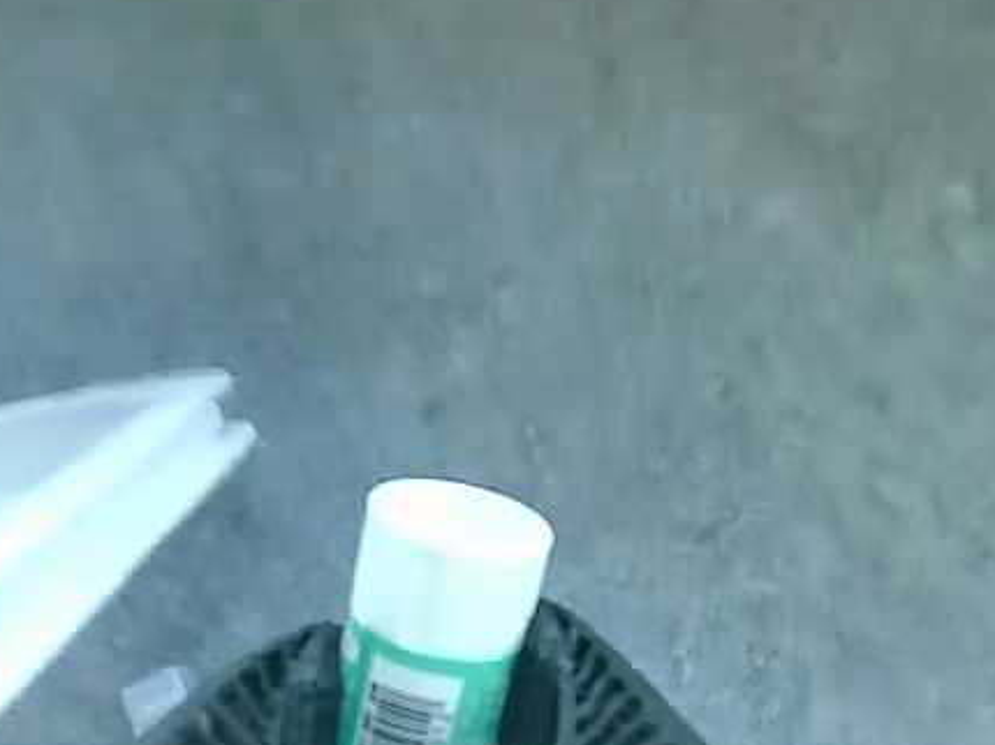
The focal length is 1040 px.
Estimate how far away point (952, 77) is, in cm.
30.3
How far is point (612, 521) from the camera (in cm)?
28.4
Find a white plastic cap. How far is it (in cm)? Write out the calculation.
Position in the image: (454, 556)
Edge pixels: (360, 555), (540, 585)
Apparent size = √((540 − 360)² + (585 − 555)²) = 182 px
Actual size ≈ 2.1 cm
Depth = focal length × actual size ÷ apparent size = 1040 × 2.1 ÷ 182 = 12.0 cm
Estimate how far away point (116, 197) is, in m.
0.336
